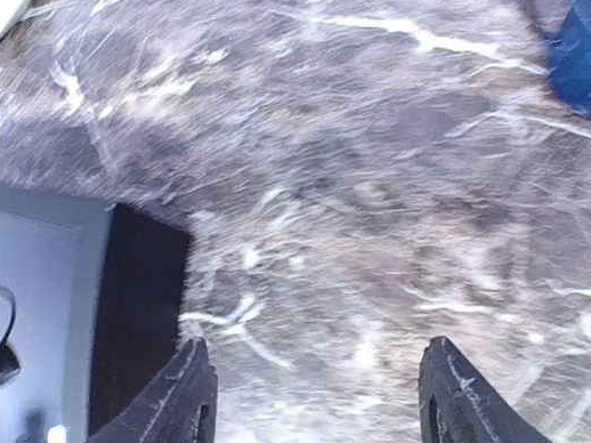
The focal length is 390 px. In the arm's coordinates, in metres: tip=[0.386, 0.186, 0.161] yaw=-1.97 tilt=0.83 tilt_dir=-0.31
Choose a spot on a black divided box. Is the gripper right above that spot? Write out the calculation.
Black divided box: at (91, 271)
Spot straight below the gripper: (341, 355)
Gap right in the picture ≈ -0.113 m
Gap up in the picture ≈ 0.037 m
Picture right, in the arm's axes = (cos(yaw), sin(yaw)) = (cos(-1.97), sin(-1.97)) = (-0.389, -0.921)
Picture up, in the arm's axes = (-sin(yaw), cos(yaw)) = (0.921, -0.389)
Move = gap right × picture right + gap up × picture up = -0.113 × (-0.389, -0.921) + 0.037 × (0.921, -0.389) = (0.078, 0.090) m
Target = tip + move = (0.386, 0.186) + (0.078, 0.090) = (0.464, 0.276) m
Distance to move = √(0.078² + 0.090²) = 0.119 m
Lined up (within 0.02 m)? 0.119 ≥ 0.02, so no
